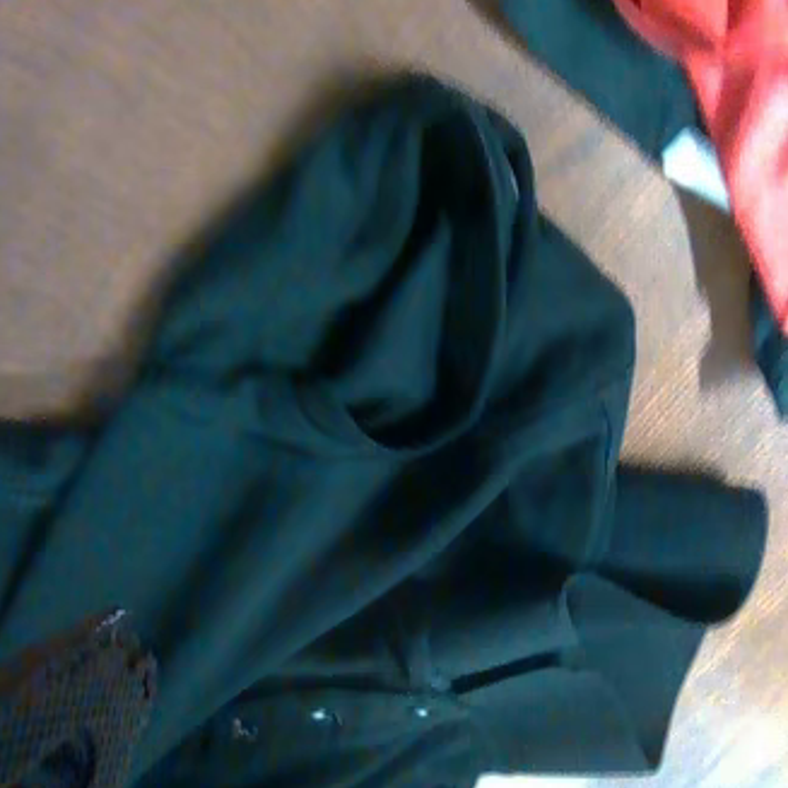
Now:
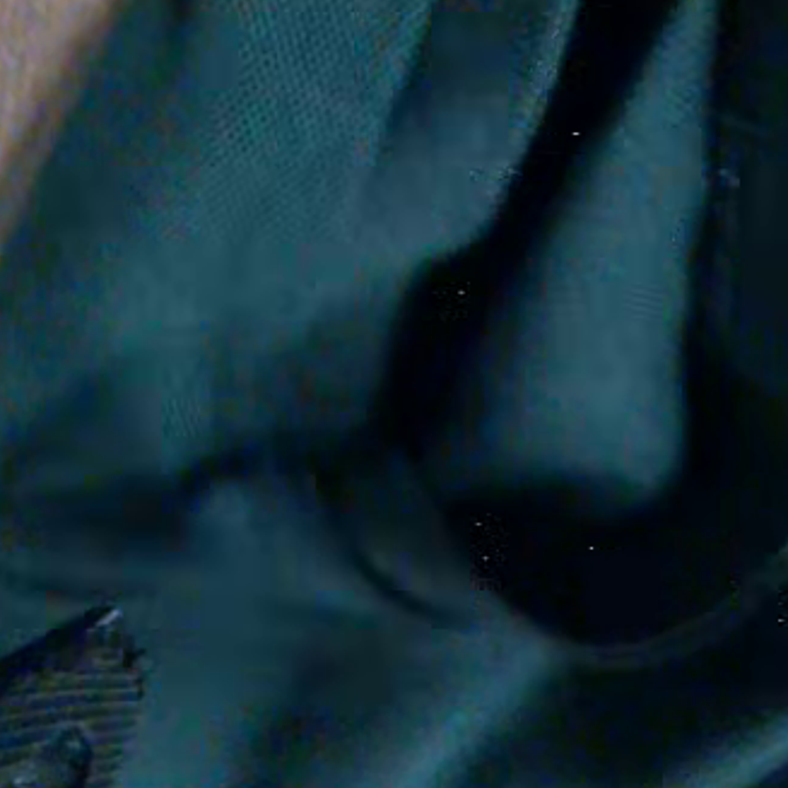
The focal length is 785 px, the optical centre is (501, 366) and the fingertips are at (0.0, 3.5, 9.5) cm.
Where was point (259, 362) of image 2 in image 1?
[275, 329]
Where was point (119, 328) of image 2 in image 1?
[224, 307]
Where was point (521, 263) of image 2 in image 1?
[384, 313]
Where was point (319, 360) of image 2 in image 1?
[297, 332]
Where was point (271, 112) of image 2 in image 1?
[305, 240]
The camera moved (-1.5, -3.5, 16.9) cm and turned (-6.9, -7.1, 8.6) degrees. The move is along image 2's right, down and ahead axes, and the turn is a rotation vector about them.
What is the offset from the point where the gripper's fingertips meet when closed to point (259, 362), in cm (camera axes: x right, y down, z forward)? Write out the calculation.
Match in image 1: (275, 329)
Lens distortion: small
Corrected for the turn = (275, 329) rotated by (6.9, 7.1, -8.6) degrees = (365, 263)
Shift in x = 365 - 259 = 106 px
Pixels from centre = 365 - 501 = -136 px
Depth = (focal length × move right - pixels from centre × move ahead) / shift = (785 × (-1.5) - (-136) × 16.9) / 106 = (-1177.5 - (-2298.4)) / 106 = 1120.9 / 106 = 10.6 cm
Right of the camera = (x - centre x) × depth / focal length = (259 - 501) × 10.6 / 785 = -3.3 cm
Down from the camera = (y - centre y) × depth / focal length = (362 - 366) × 10.6 / 785 = -0.1 cm
From the fingertips = (right, down, depth) - fingertips = (-3.3, -0.1, 10.6) - (0.0, 3.5, 9.5) = (-3.3, -3.6, 1.1) cm
Between the fingers? no
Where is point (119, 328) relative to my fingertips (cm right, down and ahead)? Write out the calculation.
Match in image 1: (224, 307)
Lens distortion: small
Corrected for the turn = (224, 307) rotated by (6.9, 7.1, -8.6) degrees = (314, 249)
Shift in x = 314 - 119 = 195 px
Pixels from centre = 314 - 501 = -187 px
Depth = (focal length × move right - pixels from centre × move ahead) / shift = (785 × (-1.5) - (-187) × 16.9) / 195 = (-1177.5 - (-3160.3)) / 195 = 1982.8 / 195 = 10.2 cm
Right of the camera = (x - centre x) × depth / focal length = (119 - 501) × 10.2 / 785 = -5.0 cm
Down from the camera = (y - centre y) × depth / focal length = (328 - 366) × 10.2 / 785 = -0.5 cm
From the fingertips = (right, down, depth) - fingertips = (-5.0, -0.5, 10.2) - (0.0, 3.5, 9.5) = (-5.0, -4.0, 0.7) cm
Between the fingers? no
